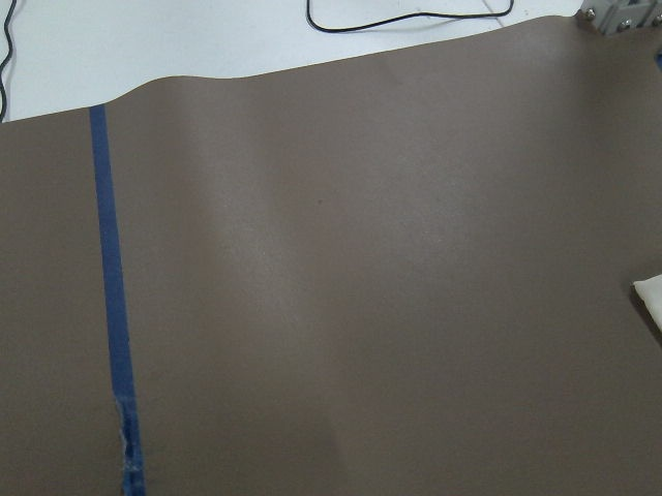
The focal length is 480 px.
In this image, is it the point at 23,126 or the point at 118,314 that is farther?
the point at 23,126

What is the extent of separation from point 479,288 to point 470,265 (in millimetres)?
15

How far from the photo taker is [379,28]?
21.12 inches

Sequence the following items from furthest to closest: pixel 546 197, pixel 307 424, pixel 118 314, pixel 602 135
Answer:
pixel 602 135 > pixel 546 197 > pixel 118 314 > pixel 307 424

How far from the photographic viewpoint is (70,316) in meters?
0.247

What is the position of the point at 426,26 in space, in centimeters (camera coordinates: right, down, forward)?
(10.7, -25.3, 54.1)

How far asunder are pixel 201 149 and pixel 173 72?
0.238 m

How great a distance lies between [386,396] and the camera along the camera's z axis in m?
0.231

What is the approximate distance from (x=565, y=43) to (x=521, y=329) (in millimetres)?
240

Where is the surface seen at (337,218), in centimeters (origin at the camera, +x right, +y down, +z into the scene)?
(0.4, -1.9, 28.1)

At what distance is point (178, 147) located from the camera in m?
0.303

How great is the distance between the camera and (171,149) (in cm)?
30.2

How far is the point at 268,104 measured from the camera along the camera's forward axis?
324 mm

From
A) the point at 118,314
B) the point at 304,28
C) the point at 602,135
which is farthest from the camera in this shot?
the point at 304,28

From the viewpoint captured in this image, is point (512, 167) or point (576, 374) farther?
point (512, 167)

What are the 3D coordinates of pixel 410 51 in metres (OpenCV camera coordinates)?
(0.058, -0.147, 0.354)

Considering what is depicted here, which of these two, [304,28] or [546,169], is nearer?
[546,169]

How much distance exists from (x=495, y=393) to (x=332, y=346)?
0.270 ft

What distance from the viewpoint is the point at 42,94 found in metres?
0.472

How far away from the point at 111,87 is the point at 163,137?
226 millimetres

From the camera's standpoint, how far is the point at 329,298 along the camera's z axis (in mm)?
256

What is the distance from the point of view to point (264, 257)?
0.875ft

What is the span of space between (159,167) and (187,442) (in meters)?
0.163
